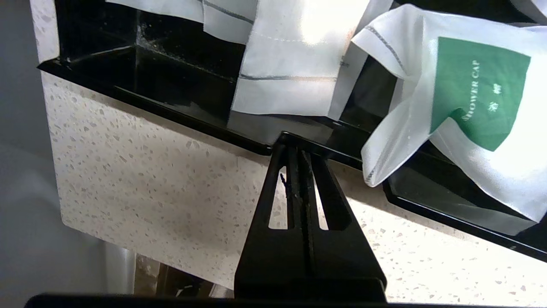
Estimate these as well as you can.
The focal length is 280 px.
Operator: What is the depth value of the point at <395, 117>?
A) 3.3cm
B) 8.6cm
C) 5.4cm
D) 13.7cm
Robot: B) 8.6cm
Operator: What is the depth value of the point at <475, 85>?
A) 4.7cm
B) 7.6cm
Robot: B) 7.6cm
Operator: What is the depth value of the point at <472, 90>?
A) 15.9cm
B) 1.7cm
C) 7.6cm
D) 3.6cm
Robot: C) 7.6cm
Operator: What is the depth value of the point at <242, 153>?
A) 7.2cm
B) 4.8cm
C) 10.9cm
D) 16.5cm
Robot: D) 16.5cm
Operator: What is the depth value of the point at <151, 117>?
A) 6.7cm
B) 16.5cm
C) 10.5cm
Robot: B) 16.5cm
Operator: What is the depth value of the point at <160, 214>?
A) 12.4cm
B) 20.5cm
Robot: B) 20.5cm
Operator: Tell me the distance from the viewpoint to the point at <227, 147>.
A) 25.0cm
B) 16.5cm
Robot: B) 16.5cm
